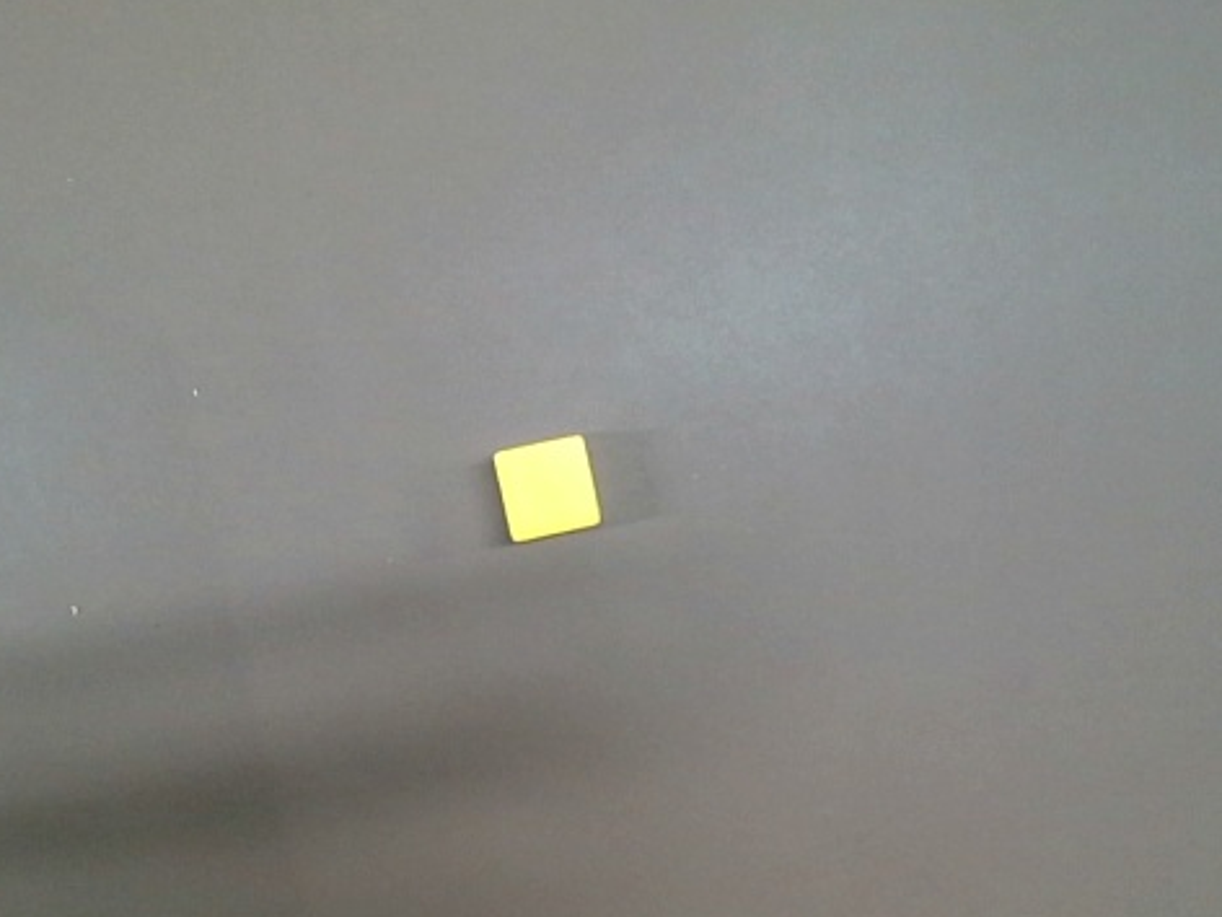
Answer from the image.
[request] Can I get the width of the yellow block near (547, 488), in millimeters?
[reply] 50
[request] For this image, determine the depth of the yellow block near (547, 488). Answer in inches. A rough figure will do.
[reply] 22
